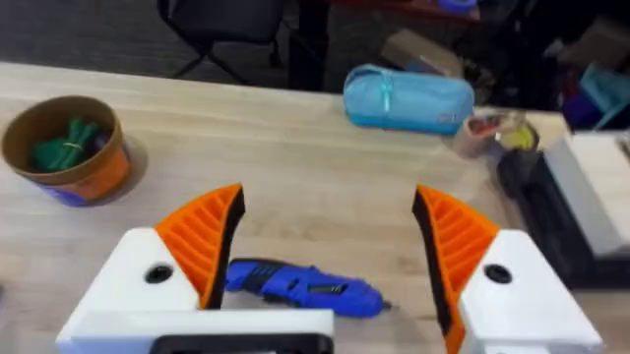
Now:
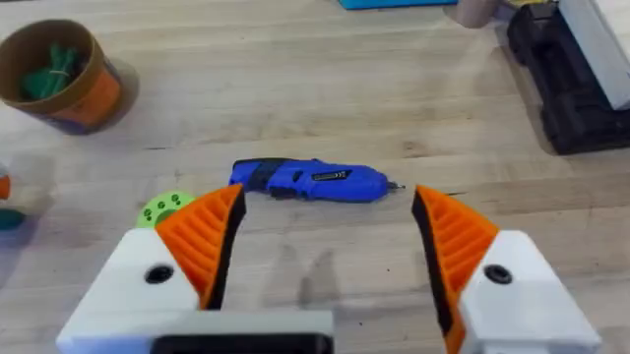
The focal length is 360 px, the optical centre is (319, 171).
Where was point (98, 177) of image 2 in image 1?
[85, 254]
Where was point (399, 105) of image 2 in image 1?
[396, 222]
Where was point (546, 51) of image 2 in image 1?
[533, 192]
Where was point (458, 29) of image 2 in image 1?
[453, 157]
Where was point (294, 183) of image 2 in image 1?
[289, 291]
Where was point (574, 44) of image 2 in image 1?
[557, 190]
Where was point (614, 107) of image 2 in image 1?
[596, 255]
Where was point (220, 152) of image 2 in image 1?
hidden
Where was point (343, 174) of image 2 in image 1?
[339, 288]
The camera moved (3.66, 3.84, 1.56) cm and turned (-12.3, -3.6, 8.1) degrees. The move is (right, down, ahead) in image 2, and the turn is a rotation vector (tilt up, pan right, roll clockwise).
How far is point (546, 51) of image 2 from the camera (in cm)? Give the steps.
In image 1: (533, 192)
Lens distortion: small
Without the rotation = (533, 192) rotated by (12.3, 3.6, -8.1) degrees = (565, 80)
Shift in y = 80 − 51 = 29 px
Pixels from centre = 80 − 171 = -91 px
Depth = (focal length × move down − pixels from centre × move ahead) / shift = (360 × 3.84 − (-91) × 1.56) / 29 = (1382.4 − (-141.96)) / 29 = 1524.36 / 29 = 52.6 cm
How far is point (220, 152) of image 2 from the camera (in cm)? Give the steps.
In image 1: hidden, so can't triangulate
Estimated depth ≈ 52.2 cm
